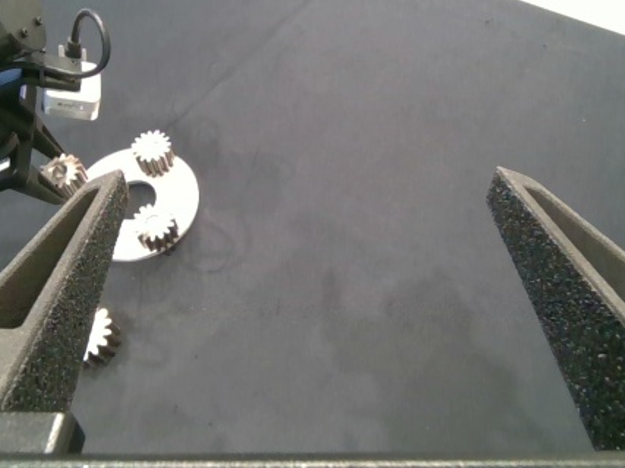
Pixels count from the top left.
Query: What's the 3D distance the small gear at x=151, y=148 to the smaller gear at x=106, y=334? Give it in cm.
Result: 19.8 centimetres.
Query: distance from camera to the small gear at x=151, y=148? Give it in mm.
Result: 510 millimetres.
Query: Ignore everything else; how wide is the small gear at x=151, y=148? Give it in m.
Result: 0.039 metres.
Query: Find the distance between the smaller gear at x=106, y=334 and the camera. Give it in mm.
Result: 421 millimetres.
